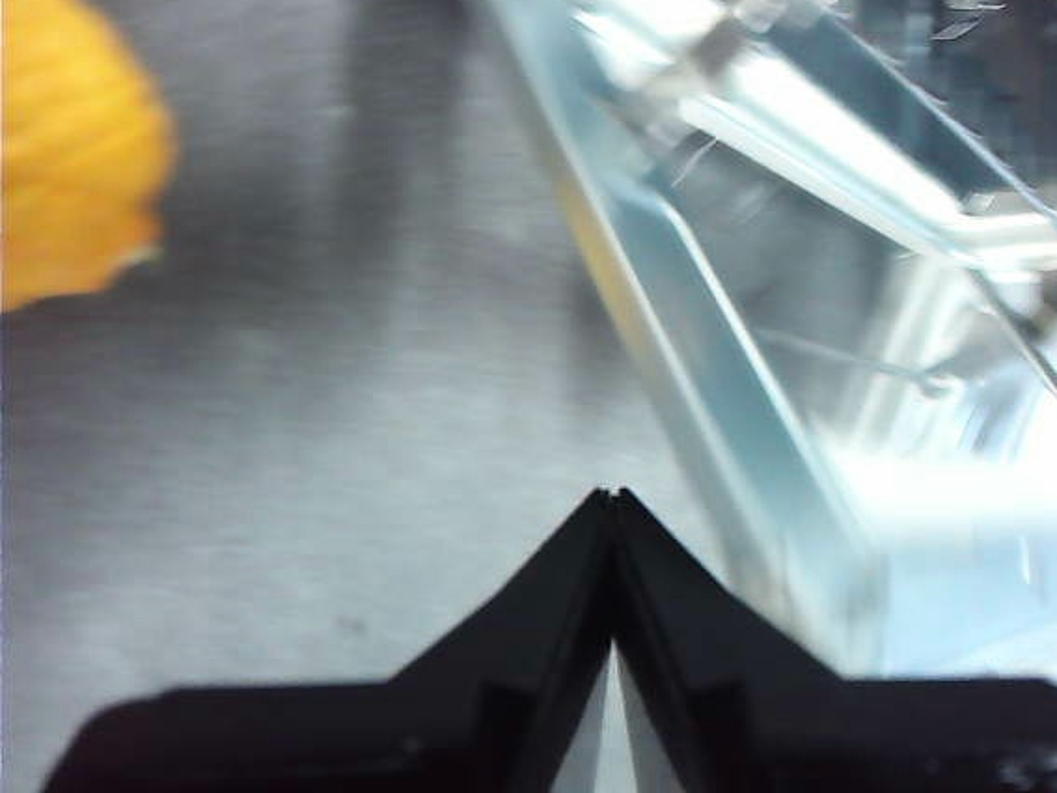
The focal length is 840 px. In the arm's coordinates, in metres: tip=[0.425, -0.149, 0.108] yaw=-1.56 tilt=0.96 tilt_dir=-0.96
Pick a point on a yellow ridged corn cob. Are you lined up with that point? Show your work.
Yellow ridged corn cob: pixel (88, 135)
Where the gripper would land if lowered straight down: (288, 521)
Gap right in the picture ≈ -0.053 m
Gap up in the picture ≈ 0.063 m
Picture right, in the arm's axes = (cos(yaw), sin(yaw)) = (cos(-1.56), sin(-1.56)) = (0.011, -1.000)
Picture up, in the arm's axes = (-sin(yaw), cos(yaw)) = (1.000, 0.011)
Move = gap right × picture right + gap up × picture up = -0.053 × (0.011, -1.000) + 0.063 × (1.000, 0.011) = (0.062, 0.054) m
New position = tip + move = (0.425, -0.149) + (0.062, 0.054) = (0.487, -0.095) m
Length of the move = √(0.062² + 0.054²) = 0.082 m
Lined up (within 0.02 m)? 0.082 ≥ 0.02, so no
